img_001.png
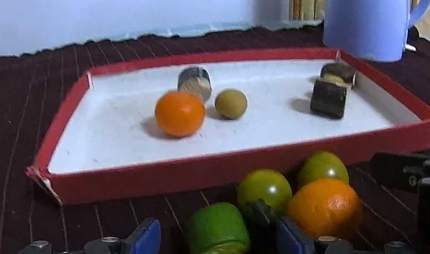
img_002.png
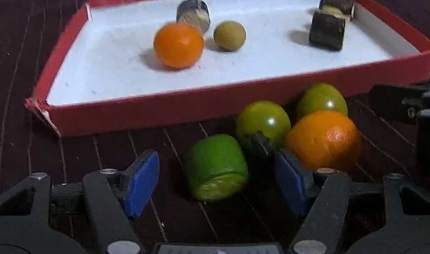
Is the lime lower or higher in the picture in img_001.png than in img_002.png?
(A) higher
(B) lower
(B) lower
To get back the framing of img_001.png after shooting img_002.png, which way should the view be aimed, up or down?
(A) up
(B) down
(A) up
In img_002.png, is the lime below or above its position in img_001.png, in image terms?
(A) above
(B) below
(A) above
